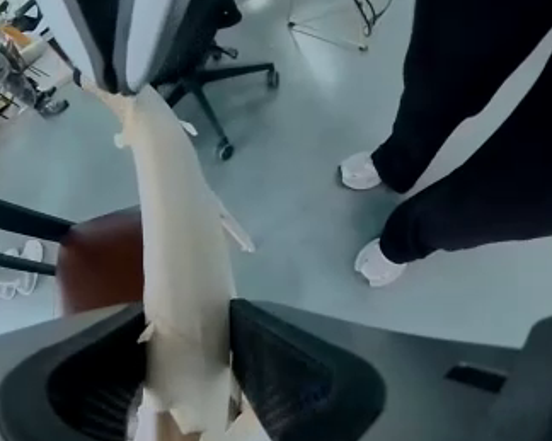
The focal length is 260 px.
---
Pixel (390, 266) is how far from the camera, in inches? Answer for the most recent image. 28.5 in
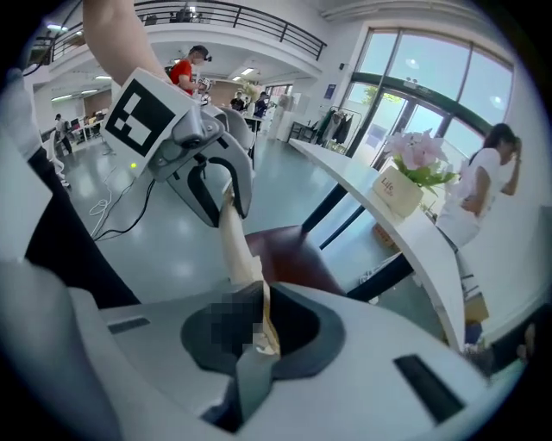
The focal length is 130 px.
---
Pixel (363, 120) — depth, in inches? 87.0 in
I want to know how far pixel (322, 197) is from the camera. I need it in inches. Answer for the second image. 72.9 in
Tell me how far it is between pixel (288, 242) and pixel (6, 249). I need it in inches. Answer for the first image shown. 59.2 in
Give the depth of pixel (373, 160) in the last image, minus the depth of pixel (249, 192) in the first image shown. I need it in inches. 57.7 in
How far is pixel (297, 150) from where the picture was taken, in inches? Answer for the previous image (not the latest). 35.6 in
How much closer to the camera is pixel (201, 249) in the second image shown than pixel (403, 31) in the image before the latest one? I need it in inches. 7.3 in
